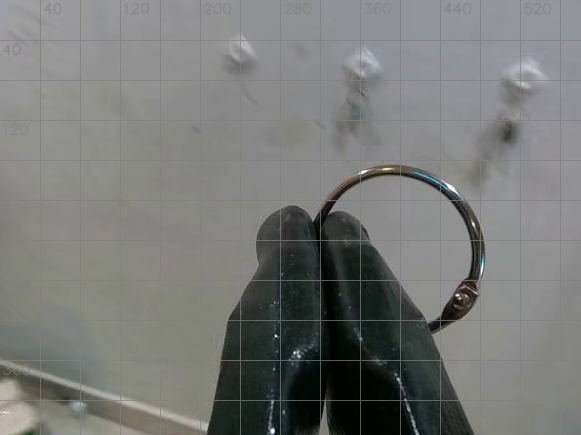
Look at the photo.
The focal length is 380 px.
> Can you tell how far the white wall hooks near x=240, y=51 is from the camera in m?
Approximately 0.671 m
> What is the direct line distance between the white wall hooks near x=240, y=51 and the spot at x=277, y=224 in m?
Approximately 0.657 m
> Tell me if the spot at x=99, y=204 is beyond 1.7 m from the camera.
No
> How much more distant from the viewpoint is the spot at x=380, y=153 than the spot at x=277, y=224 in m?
Approximately 0.539 m
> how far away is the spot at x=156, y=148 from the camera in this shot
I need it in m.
Approximately 0.798 m
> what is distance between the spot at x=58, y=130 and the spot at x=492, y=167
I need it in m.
Approximately 0.872 m
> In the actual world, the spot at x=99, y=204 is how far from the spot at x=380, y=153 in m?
Approximately 0.622 m
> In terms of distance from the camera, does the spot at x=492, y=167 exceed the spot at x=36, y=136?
No
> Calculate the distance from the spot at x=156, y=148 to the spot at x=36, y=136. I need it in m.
Approximately 0.301 m
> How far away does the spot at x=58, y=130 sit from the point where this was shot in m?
Approximately 0.841 m
